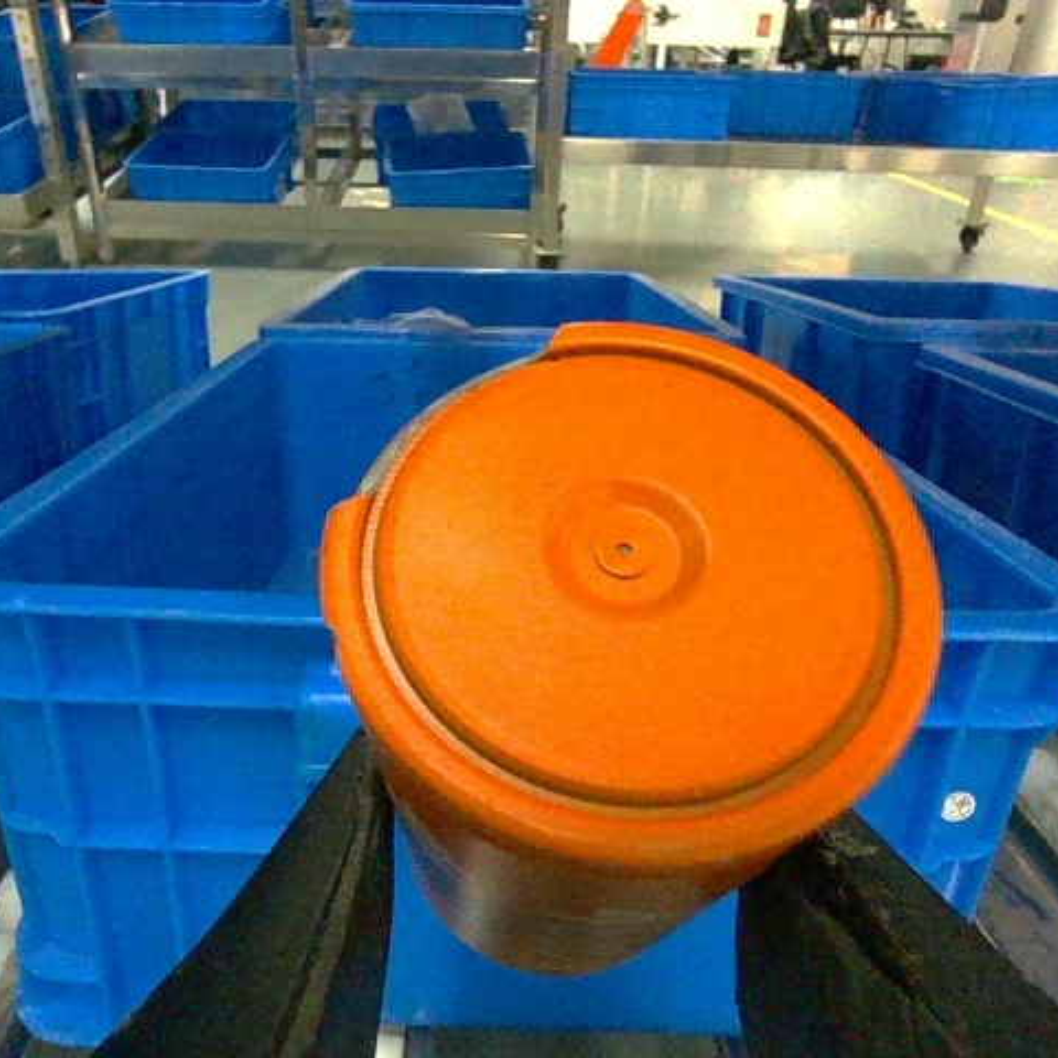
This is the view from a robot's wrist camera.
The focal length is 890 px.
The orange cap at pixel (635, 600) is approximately 42 millimeters in width.
